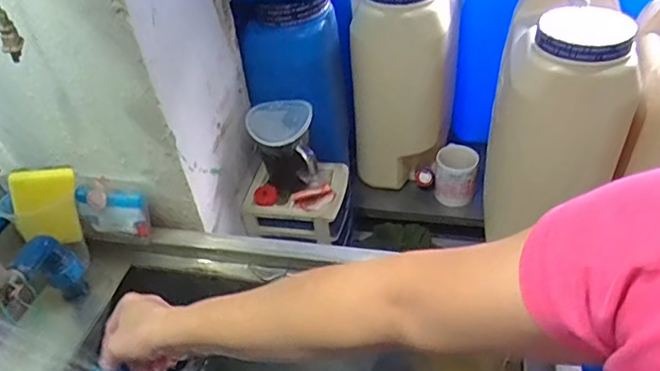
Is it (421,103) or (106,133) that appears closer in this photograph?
(106,133)

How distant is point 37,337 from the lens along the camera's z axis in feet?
2.042

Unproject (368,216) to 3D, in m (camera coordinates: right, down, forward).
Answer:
(0.083, 0.065, 1.129)

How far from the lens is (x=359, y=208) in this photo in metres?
1.116

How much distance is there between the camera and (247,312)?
46.7cm

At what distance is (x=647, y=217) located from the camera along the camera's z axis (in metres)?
0.246

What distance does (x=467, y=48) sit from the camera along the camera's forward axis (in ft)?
3.482

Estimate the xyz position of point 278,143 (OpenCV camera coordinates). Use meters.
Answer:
(-0.081, -0.066, 0.835)

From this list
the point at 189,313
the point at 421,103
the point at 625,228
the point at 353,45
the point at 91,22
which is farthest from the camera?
the point at 421,103

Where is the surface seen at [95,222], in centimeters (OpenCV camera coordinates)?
(-32.2, 5.1, 72.7)

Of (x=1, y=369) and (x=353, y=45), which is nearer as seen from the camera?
(x=1, y=369)

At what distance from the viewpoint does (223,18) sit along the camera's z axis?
2.602 feet

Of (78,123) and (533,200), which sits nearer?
(78,123)

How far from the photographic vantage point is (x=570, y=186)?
0.952m

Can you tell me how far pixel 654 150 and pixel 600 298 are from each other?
586 mm

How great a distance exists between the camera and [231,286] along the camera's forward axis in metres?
0.717

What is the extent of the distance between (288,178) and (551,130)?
16.89 inches

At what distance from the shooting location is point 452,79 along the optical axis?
107.3 cm

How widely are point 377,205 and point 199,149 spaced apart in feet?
1.648

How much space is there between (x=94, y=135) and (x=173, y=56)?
0.480 ft

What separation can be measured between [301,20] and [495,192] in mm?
490

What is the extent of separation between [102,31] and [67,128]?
17.2 centimetres

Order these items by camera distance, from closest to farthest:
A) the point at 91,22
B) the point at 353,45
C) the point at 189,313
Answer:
the point at 189,313
the point at 91,22
the point at 353,45
